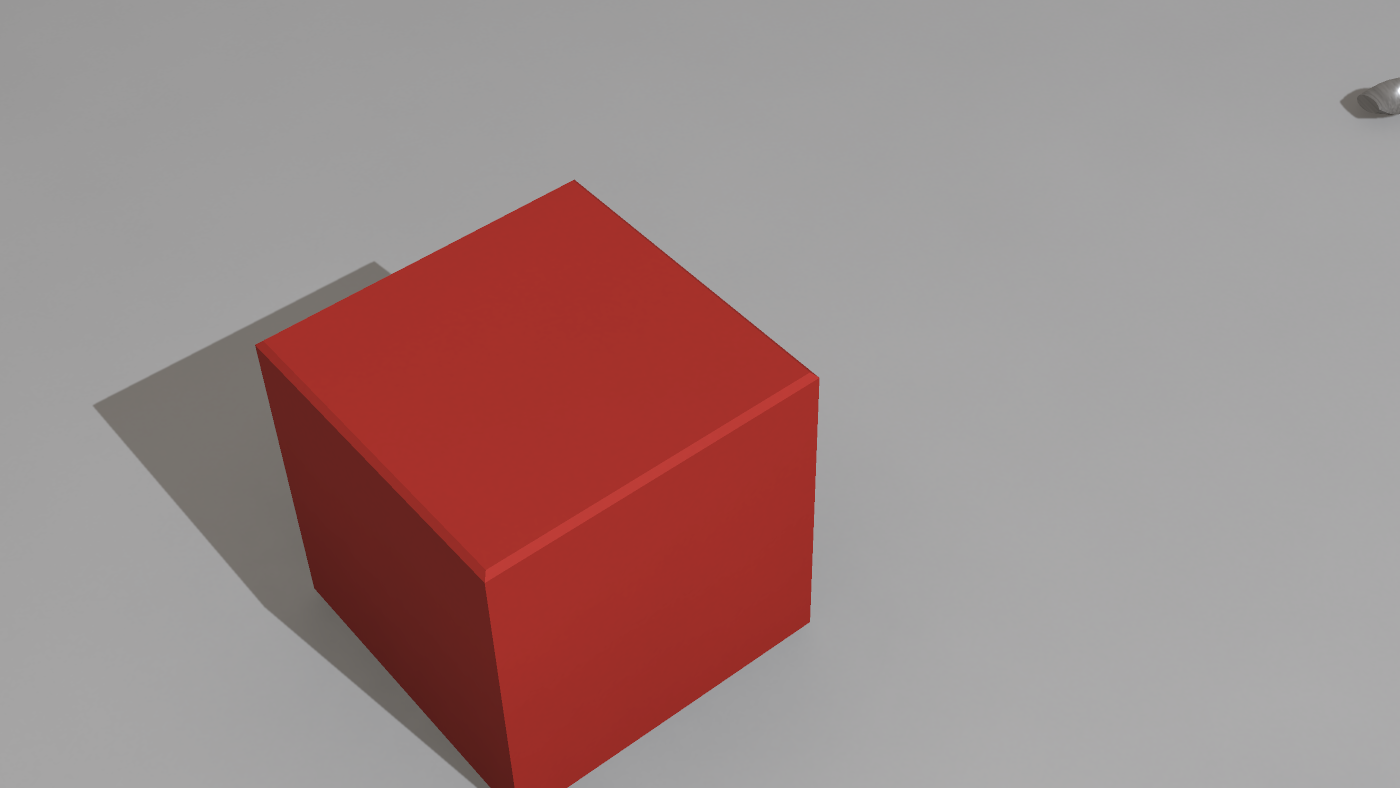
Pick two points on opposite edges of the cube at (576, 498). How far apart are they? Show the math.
Actual size: about 7.1 cm
Edge pixels: (415, 262), (708, 690)
Apparent size = sqrt((708 - 415)^2 + (690 - 262)^2) = 519 px
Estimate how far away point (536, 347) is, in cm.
25.5
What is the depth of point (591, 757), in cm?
26.8
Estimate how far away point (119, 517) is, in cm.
30.5
